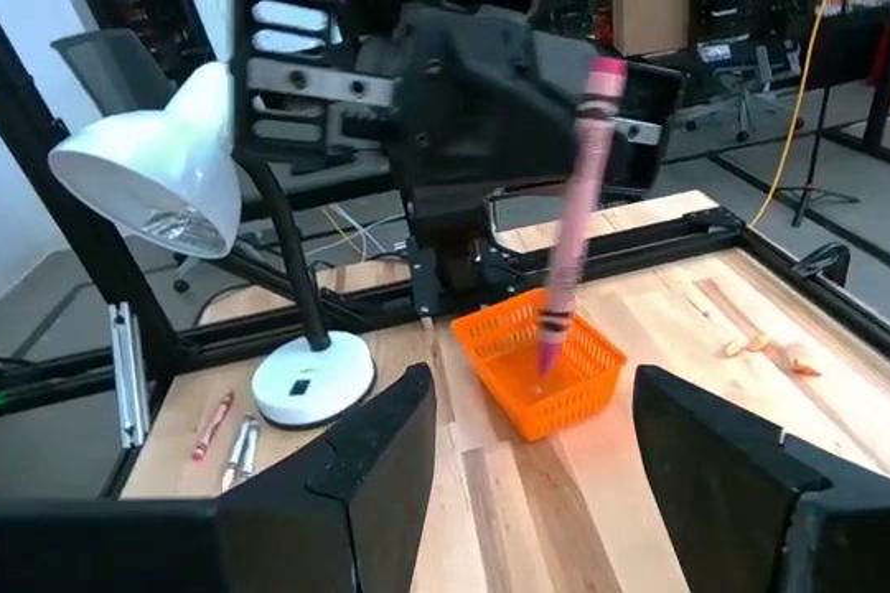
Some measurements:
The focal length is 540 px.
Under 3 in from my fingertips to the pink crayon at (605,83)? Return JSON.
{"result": false}

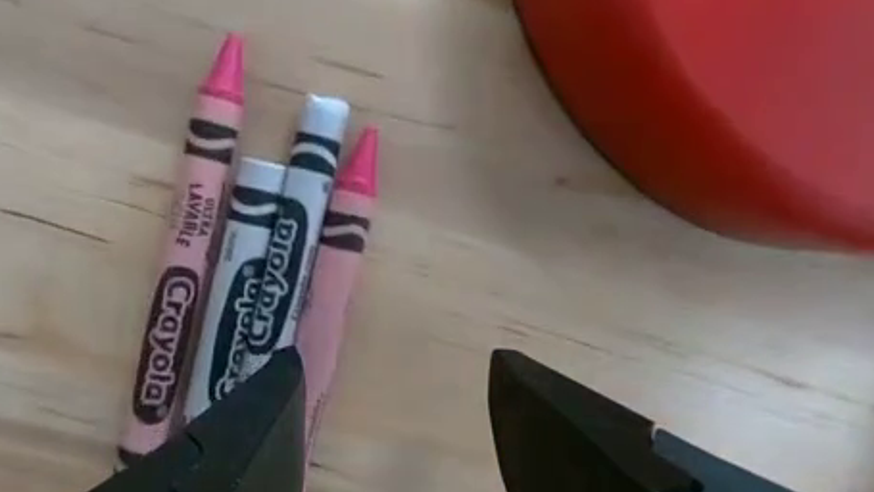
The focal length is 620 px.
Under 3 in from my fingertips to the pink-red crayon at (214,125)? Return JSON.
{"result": true}

